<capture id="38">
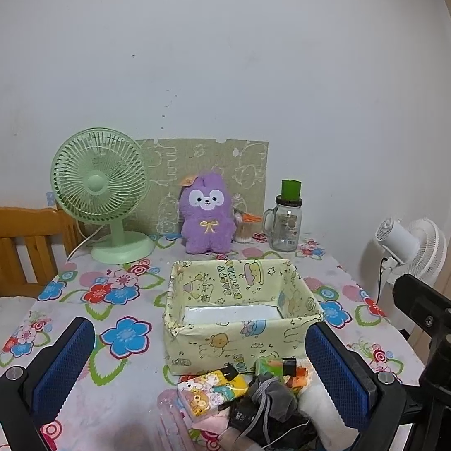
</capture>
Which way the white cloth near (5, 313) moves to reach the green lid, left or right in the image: right.
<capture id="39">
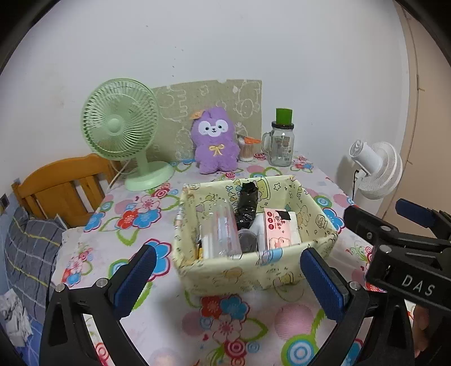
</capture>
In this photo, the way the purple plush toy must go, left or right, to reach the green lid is right.
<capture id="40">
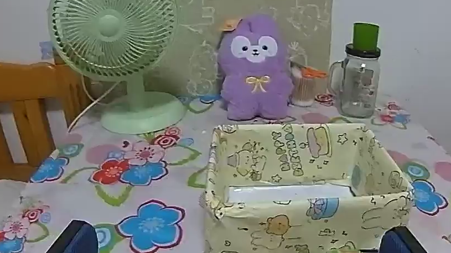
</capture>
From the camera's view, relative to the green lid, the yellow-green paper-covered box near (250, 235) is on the left.
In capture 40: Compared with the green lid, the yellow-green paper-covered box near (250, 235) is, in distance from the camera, closer.
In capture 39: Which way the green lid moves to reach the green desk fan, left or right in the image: left.
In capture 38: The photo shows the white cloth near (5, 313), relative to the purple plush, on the left.
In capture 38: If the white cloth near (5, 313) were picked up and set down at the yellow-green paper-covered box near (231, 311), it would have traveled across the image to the right.
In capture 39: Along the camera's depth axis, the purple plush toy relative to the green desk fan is farther.
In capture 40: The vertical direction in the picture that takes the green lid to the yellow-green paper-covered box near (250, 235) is down.
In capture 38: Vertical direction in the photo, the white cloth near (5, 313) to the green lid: up.
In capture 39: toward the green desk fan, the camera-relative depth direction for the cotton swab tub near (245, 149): closer
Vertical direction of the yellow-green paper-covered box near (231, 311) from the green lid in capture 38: down
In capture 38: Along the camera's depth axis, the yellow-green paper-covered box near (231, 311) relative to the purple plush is closer.
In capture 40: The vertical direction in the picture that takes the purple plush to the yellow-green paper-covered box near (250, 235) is down.
